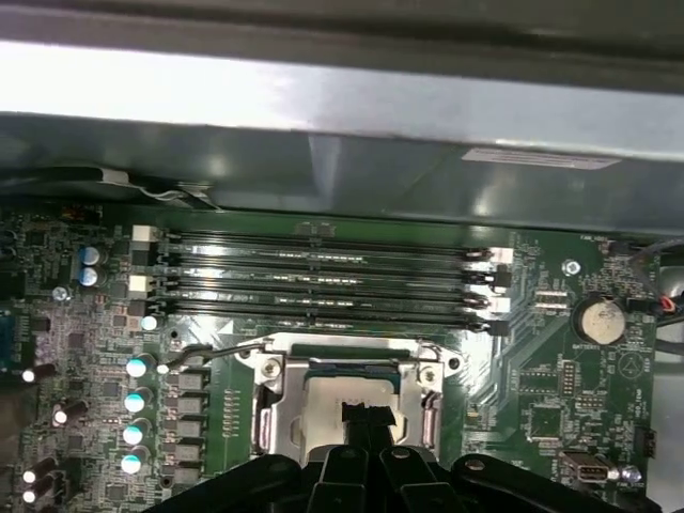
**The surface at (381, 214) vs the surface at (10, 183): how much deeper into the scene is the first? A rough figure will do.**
54 mm.

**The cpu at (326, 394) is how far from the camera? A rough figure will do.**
184 mm.

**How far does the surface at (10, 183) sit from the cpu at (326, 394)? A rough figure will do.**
137 mm.

